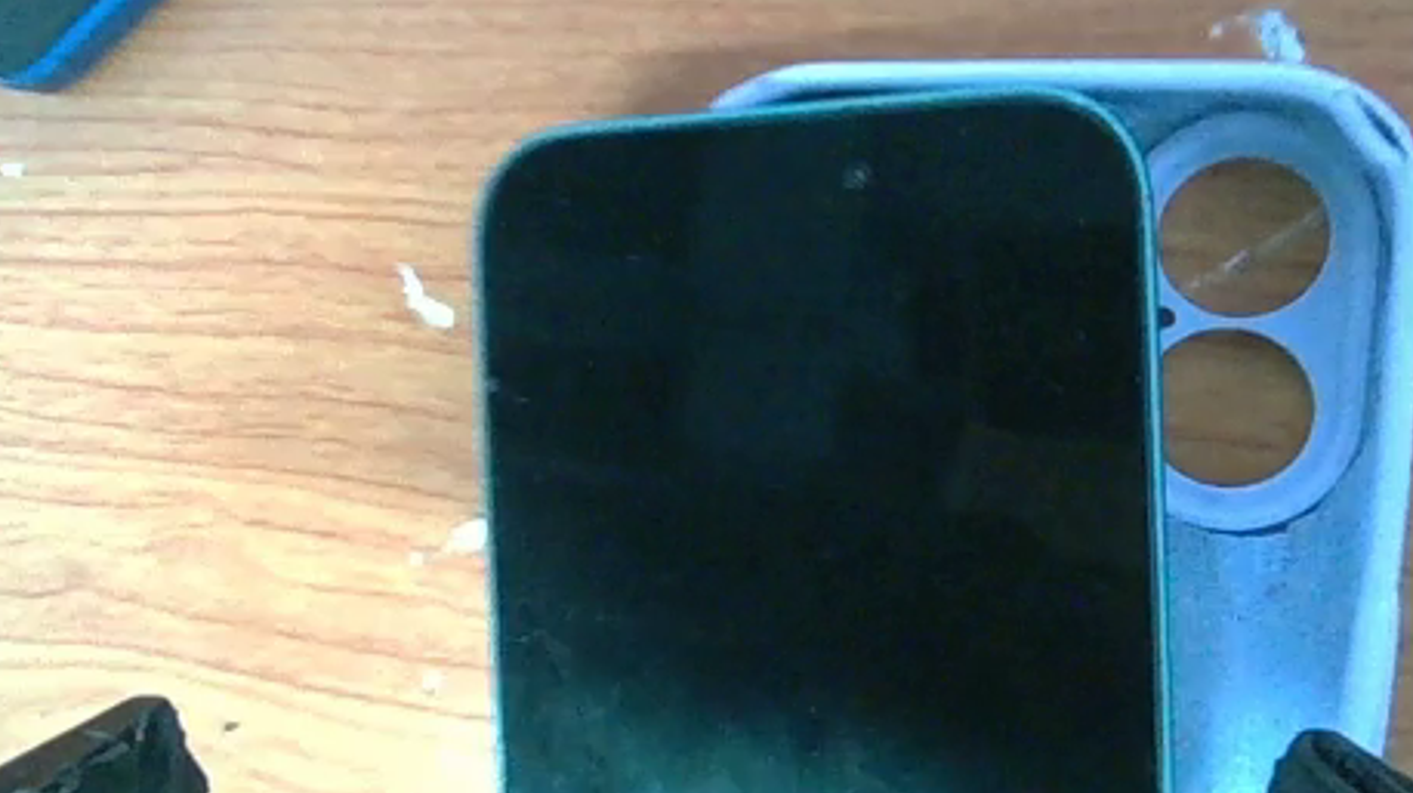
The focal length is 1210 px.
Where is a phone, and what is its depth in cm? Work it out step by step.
Position in the image: (825, 455)
Edges: (494, 612), (1160, 591)
Size in the image = √((1160 - 494)² + (612 - 591)²) = 666 px
True size ≈ 7.0 cm
Distance from the camera = focal length × true size / size in the image = 1210 × 7.0 / 666 = 12.7 cm
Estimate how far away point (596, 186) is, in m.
0.129
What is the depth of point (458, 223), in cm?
15.9
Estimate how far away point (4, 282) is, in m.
0.190
